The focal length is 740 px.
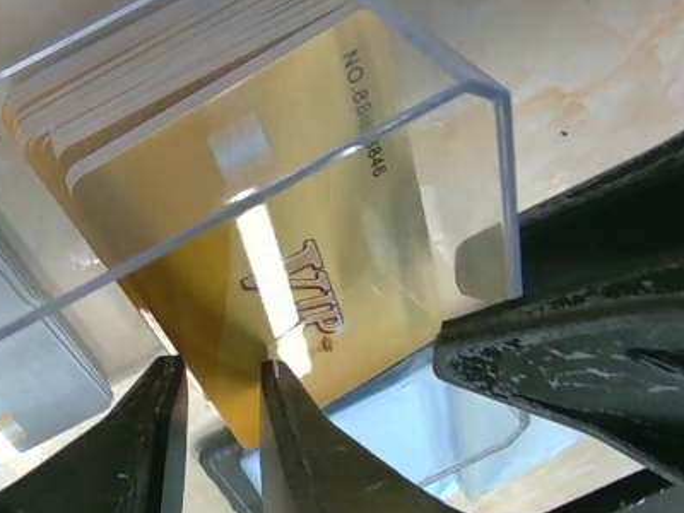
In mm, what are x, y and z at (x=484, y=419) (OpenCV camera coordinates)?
(49, 58, 270)

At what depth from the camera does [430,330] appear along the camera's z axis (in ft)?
0.544

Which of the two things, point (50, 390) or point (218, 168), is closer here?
point (218, 168)

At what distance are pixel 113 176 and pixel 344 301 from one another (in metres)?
0.056

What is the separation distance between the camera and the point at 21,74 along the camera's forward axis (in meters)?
0.127

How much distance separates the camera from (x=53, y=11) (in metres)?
0.124

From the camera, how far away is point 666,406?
0.119 m

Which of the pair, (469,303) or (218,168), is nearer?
(218,168)

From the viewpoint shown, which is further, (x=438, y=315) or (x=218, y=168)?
(x=438, y=315)

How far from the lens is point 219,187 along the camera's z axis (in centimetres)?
11.7

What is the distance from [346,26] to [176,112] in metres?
0.028

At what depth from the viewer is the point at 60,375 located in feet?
0.551

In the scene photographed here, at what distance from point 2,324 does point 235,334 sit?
2.10 inches

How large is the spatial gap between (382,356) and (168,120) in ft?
0.252

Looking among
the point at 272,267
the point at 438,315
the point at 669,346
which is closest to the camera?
the point at 669,346

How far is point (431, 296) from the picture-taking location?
0.159 meters

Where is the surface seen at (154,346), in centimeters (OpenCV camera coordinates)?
(-4.9, 2.3, 18.7)

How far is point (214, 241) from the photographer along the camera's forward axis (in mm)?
123

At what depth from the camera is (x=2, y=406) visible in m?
0.164

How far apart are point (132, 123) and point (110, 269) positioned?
0.078 ft

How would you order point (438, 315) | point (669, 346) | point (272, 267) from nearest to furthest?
point (669, 346) → point (272, 267) → point (438, 315)

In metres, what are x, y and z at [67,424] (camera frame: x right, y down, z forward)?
(-0.070, 0.043, 0.180)

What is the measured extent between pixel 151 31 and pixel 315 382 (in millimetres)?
78
